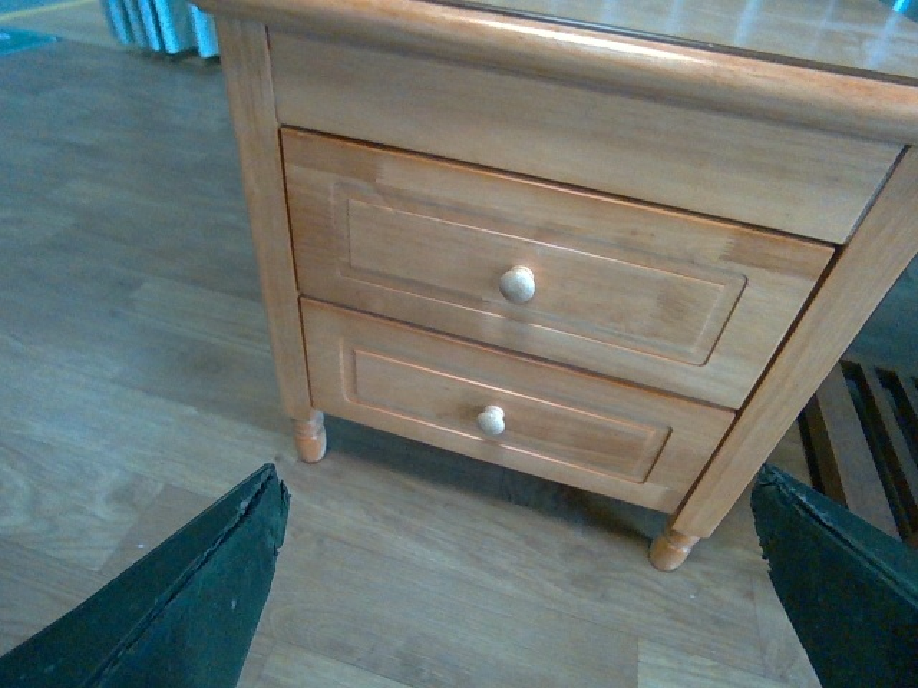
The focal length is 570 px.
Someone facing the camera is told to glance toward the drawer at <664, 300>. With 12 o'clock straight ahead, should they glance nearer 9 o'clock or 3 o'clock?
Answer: 9 o'clock
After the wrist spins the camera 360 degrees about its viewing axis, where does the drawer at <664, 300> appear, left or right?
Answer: right
